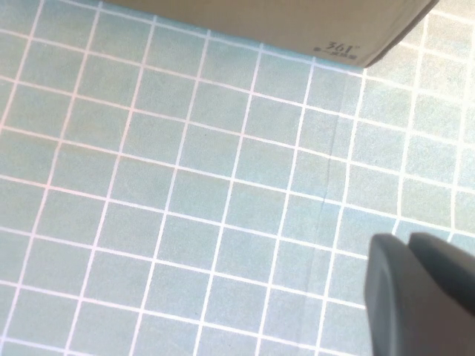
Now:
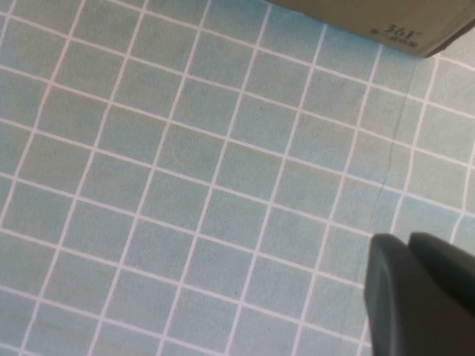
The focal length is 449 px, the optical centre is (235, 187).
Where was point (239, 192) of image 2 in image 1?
[191, 216]
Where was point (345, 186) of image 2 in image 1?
[290, 202]
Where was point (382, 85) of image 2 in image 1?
[316, 106]
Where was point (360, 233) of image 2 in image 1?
[307, 245]
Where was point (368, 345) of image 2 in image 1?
[323, 349]
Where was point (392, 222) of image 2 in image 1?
[336, 231]
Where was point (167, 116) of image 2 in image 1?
[117, 150]
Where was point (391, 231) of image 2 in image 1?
[335, 239]
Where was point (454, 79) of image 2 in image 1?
[381, 96]
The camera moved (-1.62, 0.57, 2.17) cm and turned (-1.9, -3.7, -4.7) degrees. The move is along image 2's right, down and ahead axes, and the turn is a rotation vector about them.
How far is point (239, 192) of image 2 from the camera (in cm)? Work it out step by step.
Same point in image 1: (191, 216)
Lens distortion: small
Corrected for the turn = (191, 216) rotated by (1.9, 3.7, 4.7) degrees = (219, 198)
Shift in x = 219 - 239 = -20 px
Pixels from centre = 219 - 235 = -16 px
Depth = (focal length * move right - pixels from centre * move ahead) / shift = (449 * (-1.62) - (-16) * 2.17) / (-20) = (-727.38 - (-34.72)) / (-20) = -692.66 / (-20) = 34.6 cm
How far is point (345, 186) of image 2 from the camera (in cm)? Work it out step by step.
Same point in image 1: (290, 202)
Lens distortion: small
Corrected for the turn = (290, 202) rotated by (1.9, 3.7, 4.7) degrees = (319, 193)
Shift in x = 319 - 345 = -26 px
Pixels from centre = 319 - 235 = 84 px
Depth = (focal length * move right - pixels from centre * move ahead) / shift = (449 * (-1.62) - 84 * 2.17) / (-26) = (-727.38 - 182.28) / (-26) = -909.66 / (-26) = 35.0 cm
